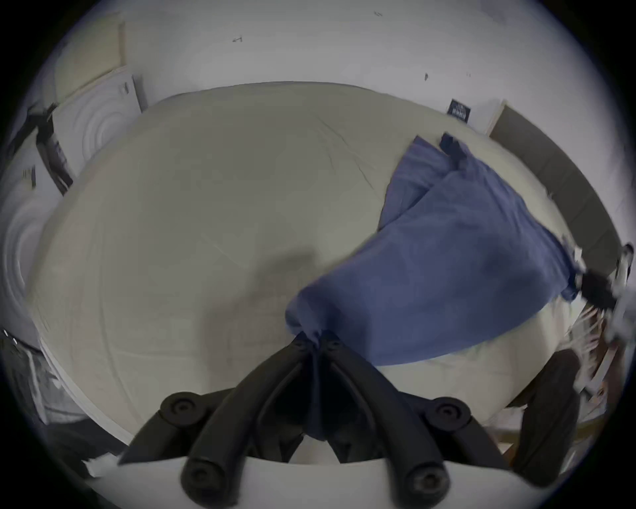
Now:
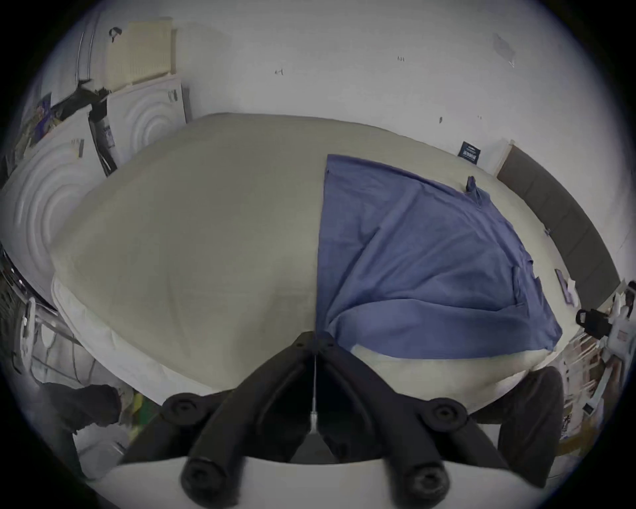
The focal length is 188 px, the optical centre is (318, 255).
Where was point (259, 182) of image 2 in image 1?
[202, 164]
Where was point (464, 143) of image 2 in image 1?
[453, 101]
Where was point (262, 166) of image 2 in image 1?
[209, 142]
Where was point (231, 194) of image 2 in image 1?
[166, 188]
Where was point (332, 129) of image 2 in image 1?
[302, 90]
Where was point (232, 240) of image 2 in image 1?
[162, 260]
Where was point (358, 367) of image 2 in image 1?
on the gripper
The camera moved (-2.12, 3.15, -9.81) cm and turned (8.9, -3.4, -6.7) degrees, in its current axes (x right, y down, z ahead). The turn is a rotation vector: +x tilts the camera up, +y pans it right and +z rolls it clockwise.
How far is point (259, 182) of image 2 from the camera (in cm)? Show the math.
Match in image 1: (202, 164)
Lens distortion: too large to triangulate
Estimated depth ≈ 33.6 cm
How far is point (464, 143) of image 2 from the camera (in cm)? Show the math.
Match in image 1: (453, 101)
Lens distortion: too large to triangulate
Estimated depth ≈ 84.6 cm
